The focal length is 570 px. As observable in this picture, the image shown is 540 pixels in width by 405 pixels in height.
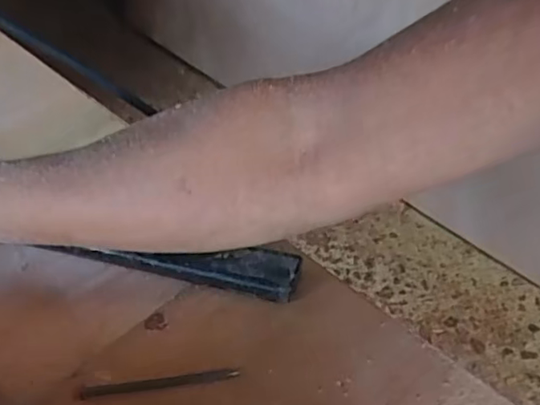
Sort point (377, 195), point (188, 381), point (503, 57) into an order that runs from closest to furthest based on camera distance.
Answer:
point (503, 57)
point (377, 195)
point (188, 381)

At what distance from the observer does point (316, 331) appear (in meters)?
0.382

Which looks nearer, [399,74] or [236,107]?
[399,74]

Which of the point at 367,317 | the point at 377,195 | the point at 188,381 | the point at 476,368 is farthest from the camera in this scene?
the point at 476,368

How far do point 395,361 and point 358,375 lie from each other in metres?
0.028

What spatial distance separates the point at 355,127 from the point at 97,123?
315 millimetres

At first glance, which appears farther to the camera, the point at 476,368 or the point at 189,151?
the point at 476,368

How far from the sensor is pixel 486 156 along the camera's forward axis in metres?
0.272

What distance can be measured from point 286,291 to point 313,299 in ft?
0.097

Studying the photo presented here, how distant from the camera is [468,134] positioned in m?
0.262

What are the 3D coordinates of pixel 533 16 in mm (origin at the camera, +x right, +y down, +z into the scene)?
(107, -74, 243)

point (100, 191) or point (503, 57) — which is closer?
point (503, 57)

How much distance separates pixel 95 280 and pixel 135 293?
32 mm

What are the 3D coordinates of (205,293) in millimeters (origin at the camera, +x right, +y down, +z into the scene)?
(-47, 65, 399)

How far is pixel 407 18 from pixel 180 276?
1.408 m

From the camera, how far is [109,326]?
37.8 cm

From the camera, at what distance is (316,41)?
5.283 feet

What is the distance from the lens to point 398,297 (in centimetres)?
135.8

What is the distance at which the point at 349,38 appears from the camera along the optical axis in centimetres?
161.8

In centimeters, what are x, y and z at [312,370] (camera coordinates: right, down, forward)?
(2.7, 10.9, 35.9)

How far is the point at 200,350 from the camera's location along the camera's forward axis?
36.5cm

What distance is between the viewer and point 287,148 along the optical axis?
30.4 centimetres

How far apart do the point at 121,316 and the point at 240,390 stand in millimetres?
101
